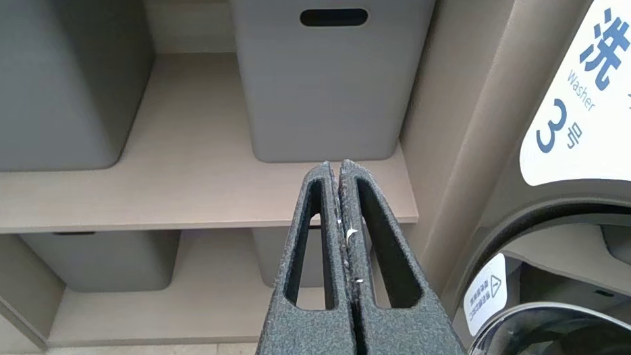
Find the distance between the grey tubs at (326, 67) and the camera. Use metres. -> 0.566 m.
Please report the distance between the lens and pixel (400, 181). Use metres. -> 0.687 m.
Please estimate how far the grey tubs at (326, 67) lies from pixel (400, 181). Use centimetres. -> 22.5 cm.
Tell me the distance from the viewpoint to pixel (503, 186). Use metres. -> 0.396 m.
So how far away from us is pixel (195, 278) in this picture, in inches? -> 39.6 in.
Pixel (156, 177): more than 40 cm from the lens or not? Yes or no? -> Yes.
